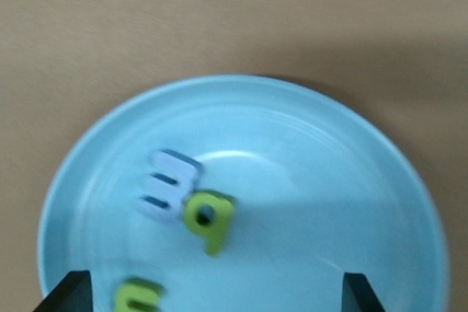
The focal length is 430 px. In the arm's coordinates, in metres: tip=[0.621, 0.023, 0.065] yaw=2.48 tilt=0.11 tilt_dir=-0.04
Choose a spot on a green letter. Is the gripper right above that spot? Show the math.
Green letter: at (210, 222)
Going straight down, the gripper lands at: (234, 234)
Gap right in the picture ≈ -0.012 m
Gap up in the picture ≈ 0.009 m
Picture right, in the arm's axes = (cos(yaw), sin(yaw)) = (cos(2.48), sin(2.48)) = (-0.789, 0.614)
Picture up, in the arm's axes = (-sin(yaw), cos(yaw)) = (-0.614, -0.789)
Move = gap right × picture right + gap up × picture up = -0.012 × (-0.789, 0.614) + 0.009 × (-0.614, -0.789) = (0.004, -0.014) m
New position = tip + move = (0.621, 0.023) + (0.004, -0.014) = (0.625, 0.009) m
Length of the move = √(0.004² + (-0.014)²) = 0.015 m
Lined up (within 0.02 m)? 0.015 < 0.02, so yes
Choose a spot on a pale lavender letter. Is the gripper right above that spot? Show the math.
Pale lavender letter: at (168, 186)
Going straight down, the gripper lands at: (234, 234)
Gap right in the picture ≈ -0.033 m
Gap up in the picture ≈ 0.028 m
Picture right, in the arm's axes = (cos(yaw), sin(yaw)) = (cos(2.48), sin(2.48)) = (-0.789, 0.614)
Picture up, in the arm's axes = (-sin(yaw), cos(yaw)) = (-0.614, -0.789)
Move = gap right × picture right + gap up × picture up = -0.033 × (-0.789, 0.614) + 0.028 × (-0.614, -0.789) = (0.009, -0.042) m
New position = tip + move = (0.621, 0.023) + (0.009, -0.042) = (0.630, -0.019) m
Length of the move = √(0.009² + (-0.042)²) = 0.043 m
Lined up (within 0.02 m)? 0.043 ≥ 0.02, so no
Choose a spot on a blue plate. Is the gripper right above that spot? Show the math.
Blue plate: at (328, 164)
Going straight down, the gripper lands at: (234, 234)
Gap right in the picture ≈ 0.048 m
Gap up in the picture ≈ 0.039 m
Picture right, in the arm's axes = (cos(yaw), sin(yaw)) = (cos(2.48), sin(2.48)) = (-0.789, 0.614)
Picture up, in the arm's axes = (-sin(yaw), cos(yaw)) = (-0.614, -0.789)
Move = gap right × picture right + gap up × picture up = 0.048 × (-0.789, 0.614) + 0.039 × (-0.614, -0.789) = (-0.062, -0.001) m
New position = tip + move = (0.621, 0.023) + (-0.062, -0.001) = (0.559, 0.022) m
Length of the move = √((-0.062)² + (-0.001)²) = 0.062 m
Lined up (within 0.02 m)? 0.062 ≥ 0.02, so no
